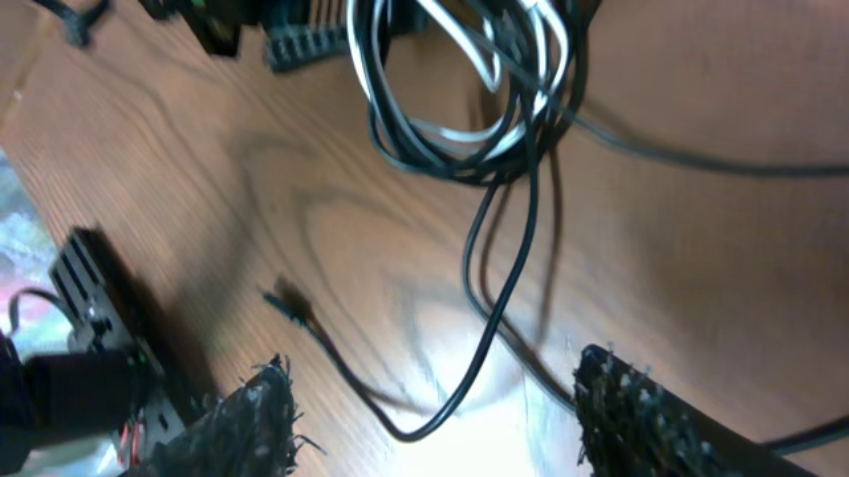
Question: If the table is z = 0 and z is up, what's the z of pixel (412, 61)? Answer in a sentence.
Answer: Pixel (412, 61) is 0.0cm above the table.

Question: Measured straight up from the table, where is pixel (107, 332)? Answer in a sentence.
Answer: Measured up from the table, pixel (107, 332) is at 3.0cm.

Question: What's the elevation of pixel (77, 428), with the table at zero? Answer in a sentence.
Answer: Relative to the table, the height of pixel (77, 428) is 6.9cm.

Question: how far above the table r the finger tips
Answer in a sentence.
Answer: The tool tip's height over the table is 13.6cm.

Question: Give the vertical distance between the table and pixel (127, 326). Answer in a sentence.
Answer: Pixel (127, 326) is 2.7cm above the table.

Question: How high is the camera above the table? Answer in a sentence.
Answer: The lens's height over the table is 22.4cm.

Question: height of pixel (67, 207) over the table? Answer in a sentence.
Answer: Relative to the table, the height of pixel (67, 207) is 0.0cm.

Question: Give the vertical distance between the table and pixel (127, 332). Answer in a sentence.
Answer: Pixel (127, 332) is 3.0cm above the table.

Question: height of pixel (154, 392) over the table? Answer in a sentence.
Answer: Relative to the table, the height of pixel (154, 392) is 2.6cm.

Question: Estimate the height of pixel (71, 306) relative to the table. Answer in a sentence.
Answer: Pixel (71, 306) is 2.5cm above the table.

